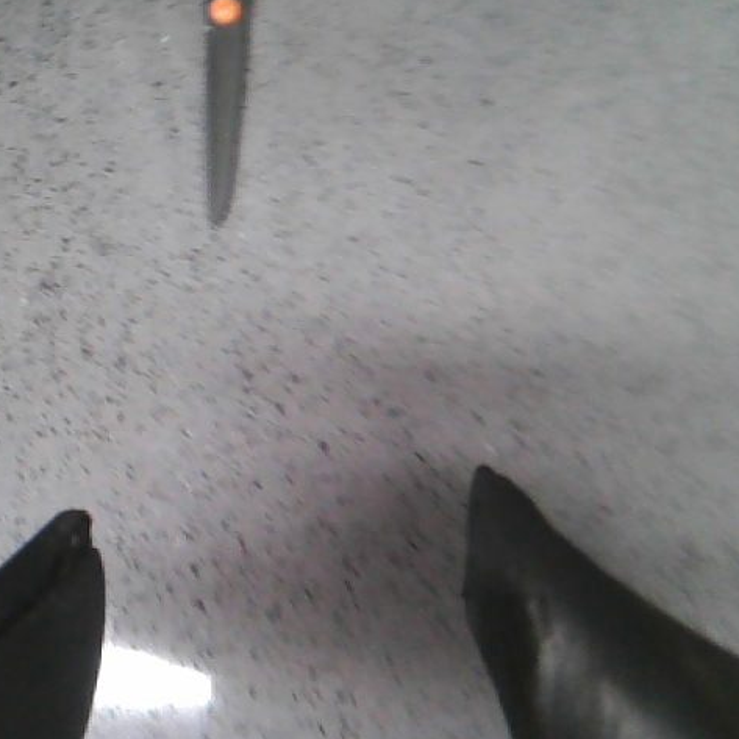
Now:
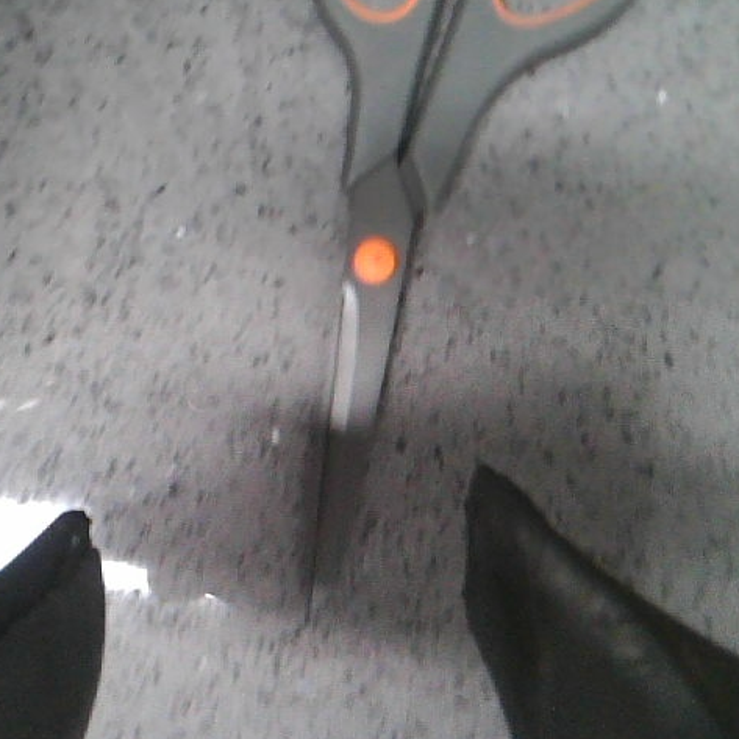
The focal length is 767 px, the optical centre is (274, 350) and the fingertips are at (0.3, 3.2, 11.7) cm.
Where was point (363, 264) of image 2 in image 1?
[215, 10]
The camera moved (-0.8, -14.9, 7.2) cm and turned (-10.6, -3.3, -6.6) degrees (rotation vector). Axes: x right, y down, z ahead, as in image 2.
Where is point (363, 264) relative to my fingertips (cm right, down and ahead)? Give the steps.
In image 1: (215, 10)
Lens distortion: small
With the camera's turn undone = (215, 10) rotated by (10.6, 3.3, 6.6) degrees = (308, -179)
Disparity in y = -179 − 264 = -443 px
Pixels from centre = -179 − 350 = -529 px
Depth = (focal length × move down − pixels from centre × move ahead) ÷ disparity = (767 × (-14.9) − (-529) × 7.2) ÷ (-443) = (-11428.3 − (-3808.8)) ÷ (-443) = -7619.5 ÷ (-443) = 17.2 cm
Right of the camera = (x − centre x) × depth ÷ focal length = (363 − 274) × 17.2 ÷ 767 = 2.0 cm
Down from the camera = (y − centre y) × depth ÷ focal length = (264 − 350) × 17.2 ÷ 767 = -1.9 cm
Offset = (right, down, depth) − fingertips = (2.0, -1.9, 17.2) − (0.3, 3.2, 11.7) = (1.7, -5.1, 5.5) cm
Between the fingers? no
